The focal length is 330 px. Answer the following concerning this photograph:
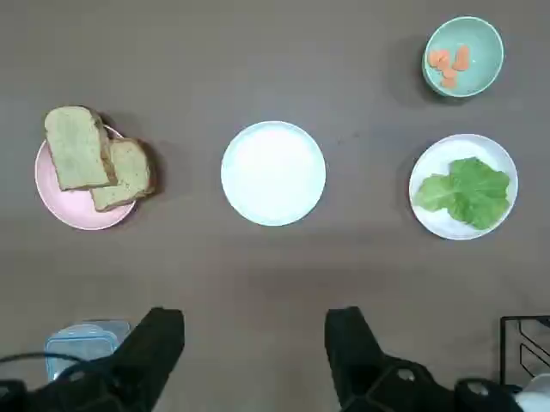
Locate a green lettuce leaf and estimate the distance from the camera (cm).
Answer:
[464,191], 58.0 cm

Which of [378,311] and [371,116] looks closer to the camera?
[371,116]

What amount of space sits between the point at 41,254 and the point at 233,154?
43.7 centimetres

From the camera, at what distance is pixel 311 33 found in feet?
1.880

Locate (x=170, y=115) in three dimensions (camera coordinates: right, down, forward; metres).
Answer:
(-0.196, -0.172, 0.605)

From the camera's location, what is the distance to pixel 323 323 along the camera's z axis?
63.5 centimetres

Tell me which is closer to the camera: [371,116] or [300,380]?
[371,116]

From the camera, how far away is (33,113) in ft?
2.031

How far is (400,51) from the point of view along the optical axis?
568mm

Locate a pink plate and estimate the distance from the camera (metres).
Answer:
[60, 210], 0.618 metres

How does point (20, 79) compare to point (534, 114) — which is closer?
point (534, 114)

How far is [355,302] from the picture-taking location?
627mm

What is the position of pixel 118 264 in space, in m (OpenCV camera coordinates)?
(-0.312, 0.108, 0.647)

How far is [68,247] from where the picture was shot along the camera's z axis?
64.8 centimetres

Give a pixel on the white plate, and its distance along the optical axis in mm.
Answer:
[273, 174], 600 mm

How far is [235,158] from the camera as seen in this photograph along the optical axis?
23.34 inches

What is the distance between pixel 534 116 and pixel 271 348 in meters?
0.634

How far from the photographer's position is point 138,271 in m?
0.646

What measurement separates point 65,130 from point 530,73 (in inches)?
31.58

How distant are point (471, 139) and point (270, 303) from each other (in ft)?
1.528
